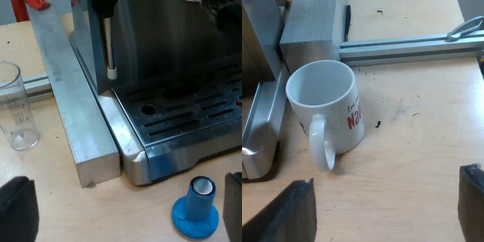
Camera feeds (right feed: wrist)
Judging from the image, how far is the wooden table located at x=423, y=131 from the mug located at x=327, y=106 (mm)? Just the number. 147
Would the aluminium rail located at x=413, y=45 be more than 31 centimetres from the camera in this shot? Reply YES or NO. YES
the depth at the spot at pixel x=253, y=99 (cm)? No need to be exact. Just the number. 41
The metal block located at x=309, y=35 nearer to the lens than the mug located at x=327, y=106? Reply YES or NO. NO
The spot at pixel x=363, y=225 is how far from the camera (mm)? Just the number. 344
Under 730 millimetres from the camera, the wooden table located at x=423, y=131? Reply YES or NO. YES
